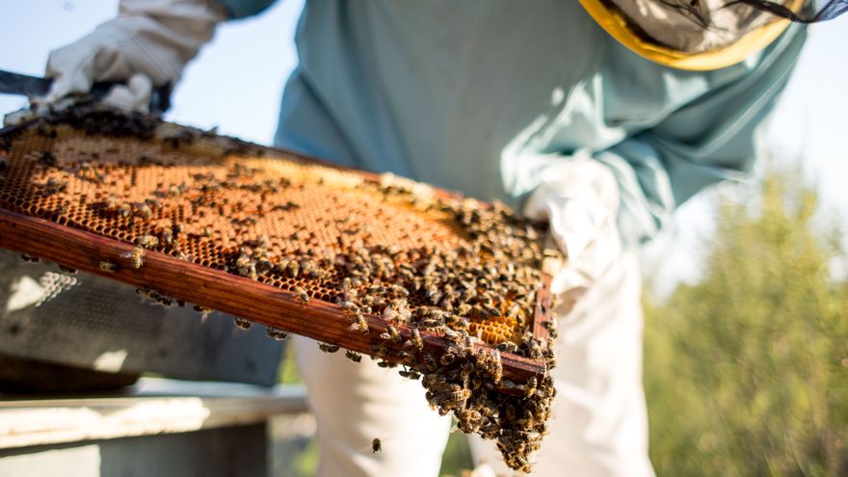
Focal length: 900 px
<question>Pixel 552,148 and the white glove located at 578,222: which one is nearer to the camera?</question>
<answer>the white glove located at 578,222</answer>
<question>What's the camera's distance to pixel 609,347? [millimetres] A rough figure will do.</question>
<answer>1179 millimeters</answer>
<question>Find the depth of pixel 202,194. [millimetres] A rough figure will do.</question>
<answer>994 millimeters</answer>
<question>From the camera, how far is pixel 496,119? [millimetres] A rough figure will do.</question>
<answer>1173 millimeters</answer>
